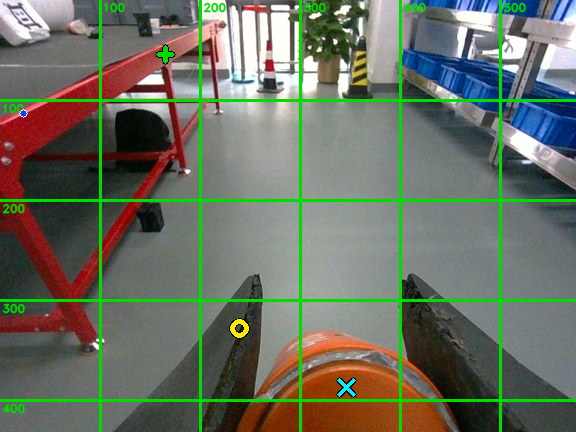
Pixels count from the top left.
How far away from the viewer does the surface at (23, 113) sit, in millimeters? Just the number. 917
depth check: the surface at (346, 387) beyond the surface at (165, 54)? No.
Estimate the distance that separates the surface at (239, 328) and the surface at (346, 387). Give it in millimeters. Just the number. 23
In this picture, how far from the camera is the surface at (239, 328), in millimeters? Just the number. 72
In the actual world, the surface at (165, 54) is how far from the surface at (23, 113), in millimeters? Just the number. 1276
